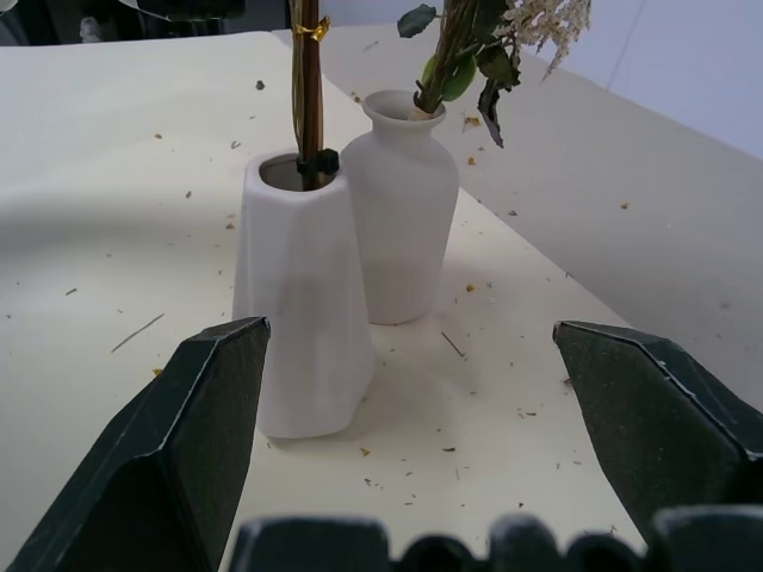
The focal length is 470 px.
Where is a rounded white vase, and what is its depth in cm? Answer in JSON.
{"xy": [405, 227], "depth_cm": 26.9}
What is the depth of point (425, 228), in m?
0.273
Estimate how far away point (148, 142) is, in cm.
47.6
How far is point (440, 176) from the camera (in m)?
0.265
